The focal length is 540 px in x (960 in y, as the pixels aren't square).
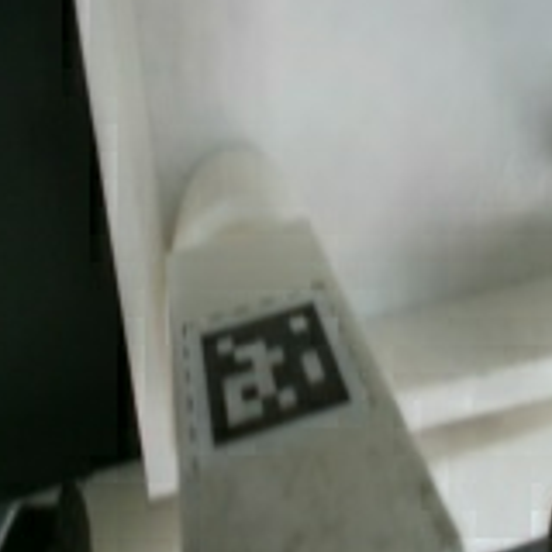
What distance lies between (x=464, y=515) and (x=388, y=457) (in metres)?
0.08

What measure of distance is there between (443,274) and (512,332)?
2.2 centimetres

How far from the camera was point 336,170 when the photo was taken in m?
0.15

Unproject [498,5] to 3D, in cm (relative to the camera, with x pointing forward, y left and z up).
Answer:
(14.3, -5.9, 4.0)

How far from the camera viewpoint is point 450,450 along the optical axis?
0.14m

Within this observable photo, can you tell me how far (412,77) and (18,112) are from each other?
0.10m

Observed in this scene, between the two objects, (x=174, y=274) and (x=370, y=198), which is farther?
(x=370, y=198)

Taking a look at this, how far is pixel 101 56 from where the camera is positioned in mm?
115

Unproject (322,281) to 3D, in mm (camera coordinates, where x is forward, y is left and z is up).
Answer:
(103, -9, -1)

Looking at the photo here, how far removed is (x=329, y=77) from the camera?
0.476ft

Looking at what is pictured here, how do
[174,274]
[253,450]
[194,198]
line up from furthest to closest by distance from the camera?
[194,198]
[174,274]
[253,450]

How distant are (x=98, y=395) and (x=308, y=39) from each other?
0.278ft

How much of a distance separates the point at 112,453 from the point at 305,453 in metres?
0.11

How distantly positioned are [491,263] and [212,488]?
0.11m

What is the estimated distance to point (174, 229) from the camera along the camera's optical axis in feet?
0.49

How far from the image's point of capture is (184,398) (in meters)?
0.09

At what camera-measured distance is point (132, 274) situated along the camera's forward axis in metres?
0.13

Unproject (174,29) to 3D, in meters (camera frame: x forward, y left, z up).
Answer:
(0.140, 0.026, 0.036)

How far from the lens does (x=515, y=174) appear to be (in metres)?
0.15

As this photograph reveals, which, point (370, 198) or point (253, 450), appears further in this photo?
point (370, 198)

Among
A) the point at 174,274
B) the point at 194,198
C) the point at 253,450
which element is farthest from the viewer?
the point at 194,198

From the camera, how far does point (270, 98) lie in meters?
0.14

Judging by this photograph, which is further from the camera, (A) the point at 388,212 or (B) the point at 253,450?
(A) the point at 388,212
